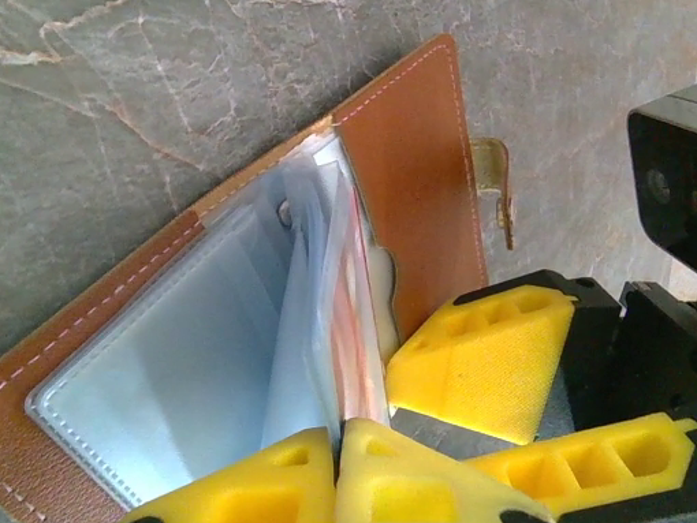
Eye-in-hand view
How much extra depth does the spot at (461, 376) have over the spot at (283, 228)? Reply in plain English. Estimated 1.7 inches.
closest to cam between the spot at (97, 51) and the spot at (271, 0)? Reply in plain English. The spot at (97, 51), it seems.
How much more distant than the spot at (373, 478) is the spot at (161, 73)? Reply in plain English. My estimate is 1.3 inches.
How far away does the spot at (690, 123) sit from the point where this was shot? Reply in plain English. 4.8 inches.
